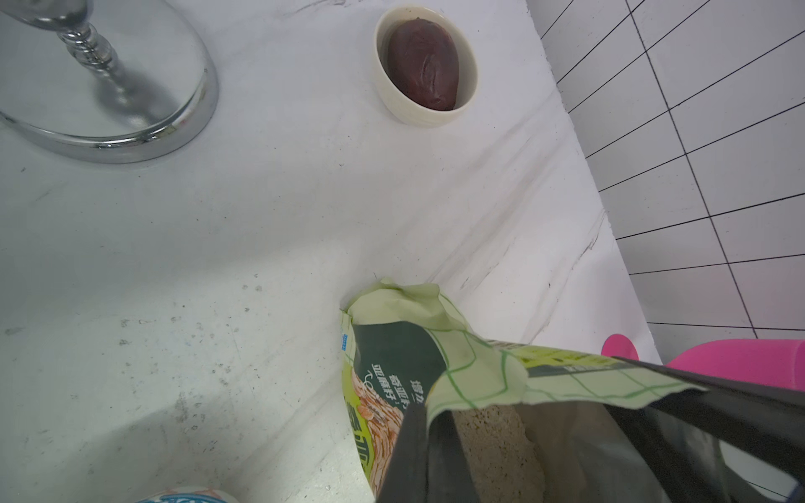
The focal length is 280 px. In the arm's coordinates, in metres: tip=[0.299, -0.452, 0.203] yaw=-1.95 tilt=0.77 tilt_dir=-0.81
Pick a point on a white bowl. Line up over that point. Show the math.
White bowl: pixel (415, 114)
Where the gripper would land: (359, 367)
Offset right in the image ≈ 0.050 m
Offset up in the image ≈ 0.208 m
Image right, in the arm's axes = (cos(yaw), sin(yaw)) = (cos(-1.95), sin(-1.95)) = (-0.370, -0.929)
Image up, in the arm's axes = (-sin(yaw), cos(yaw)) = (0.929, -0.370)
Move = offset right × image right + offset up × image up = 0.050 × (-0.370, -0.929) + 0.208 × (0.929, -0.370) = (0.175, -0.123) m
New position = tip + move = (0.299, -0.452) + (0.175, -0.123) = (0.474, -0.575) m
Distance to move = √(0.175² + (-0.123)²) = 0.214 m
Lined up already (within 0.02 m)? 0.214 ≥ 0.02, so no
